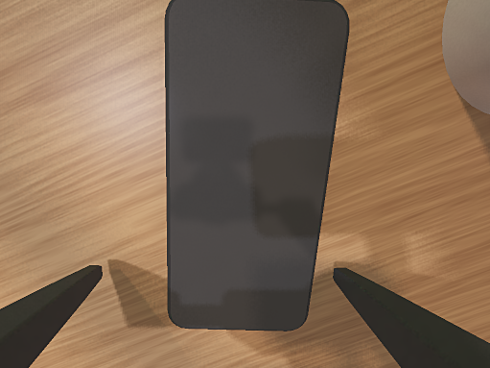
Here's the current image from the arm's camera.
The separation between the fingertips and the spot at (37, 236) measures 9.1 centimetres.
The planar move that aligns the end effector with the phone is 1.3 centimetres to the right and 5.5 centimetres up.
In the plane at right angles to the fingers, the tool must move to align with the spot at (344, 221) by 6.3 centimetres to the right and 2.2 centimetres up.
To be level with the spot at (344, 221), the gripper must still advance 1.0 centimetres.
